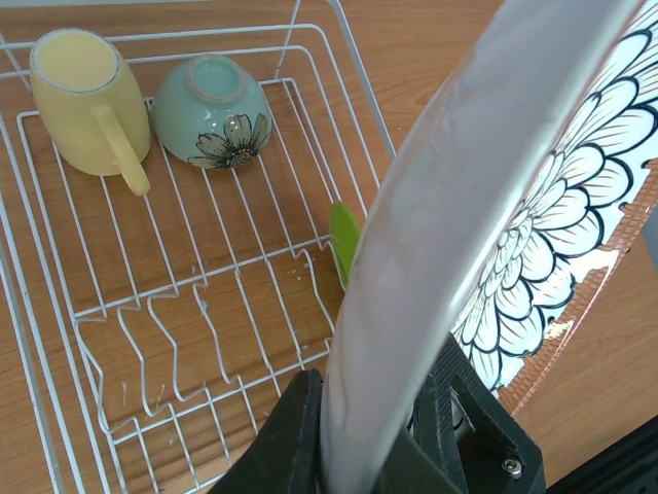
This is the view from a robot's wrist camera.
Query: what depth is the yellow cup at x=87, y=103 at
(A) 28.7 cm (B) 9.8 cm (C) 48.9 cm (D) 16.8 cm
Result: A
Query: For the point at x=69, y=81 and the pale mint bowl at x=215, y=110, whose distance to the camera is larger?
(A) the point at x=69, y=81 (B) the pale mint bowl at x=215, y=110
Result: B
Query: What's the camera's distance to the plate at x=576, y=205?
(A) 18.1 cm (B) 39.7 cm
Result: A
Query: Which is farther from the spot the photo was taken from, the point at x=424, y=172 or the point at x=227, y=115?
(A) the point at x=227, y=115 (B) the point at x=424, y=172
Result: A
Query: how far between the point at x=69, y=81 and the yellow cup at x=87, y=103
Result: 1.7 cm
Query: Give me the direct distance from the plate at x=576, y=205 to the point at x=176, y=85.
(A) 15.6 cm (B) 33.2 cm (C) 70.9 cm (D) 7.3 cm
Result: B
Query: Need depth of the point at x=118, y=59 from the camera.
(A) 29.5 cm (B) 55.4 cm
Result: A
